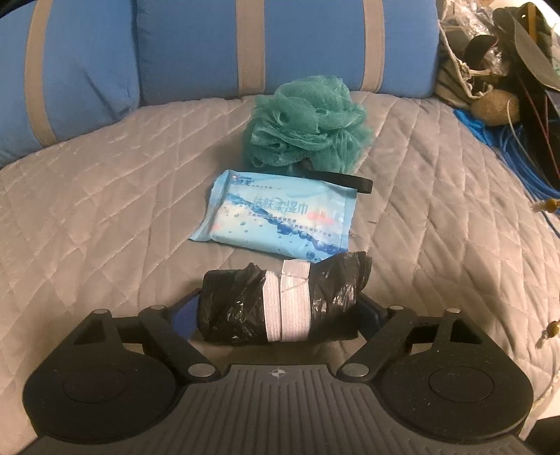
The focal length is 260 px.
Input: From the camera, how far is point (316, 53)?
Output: ~33.7 centimetres
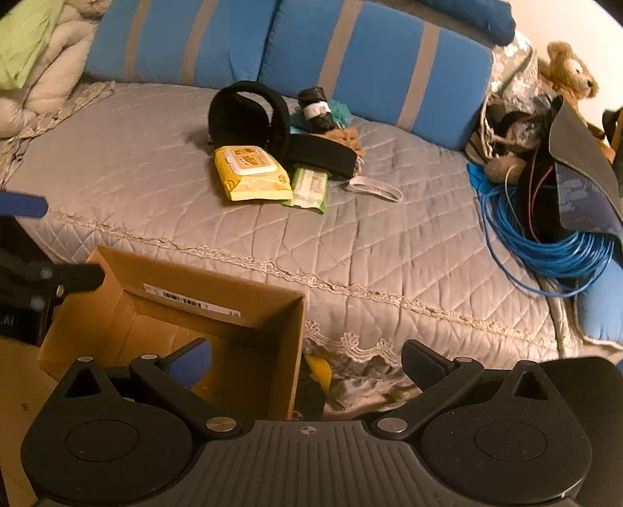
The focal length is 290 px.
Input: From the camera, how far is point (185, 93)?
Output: ~60.3 centimetres
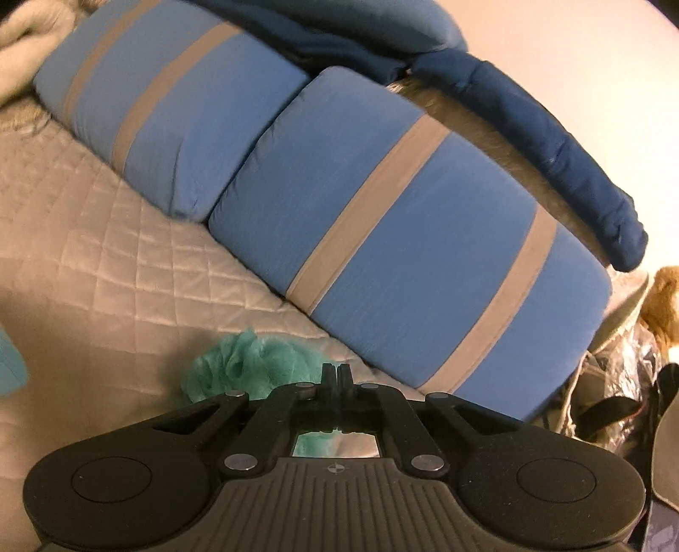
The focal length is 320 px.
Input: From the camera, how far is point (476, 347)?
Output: ~36.7 centimetres
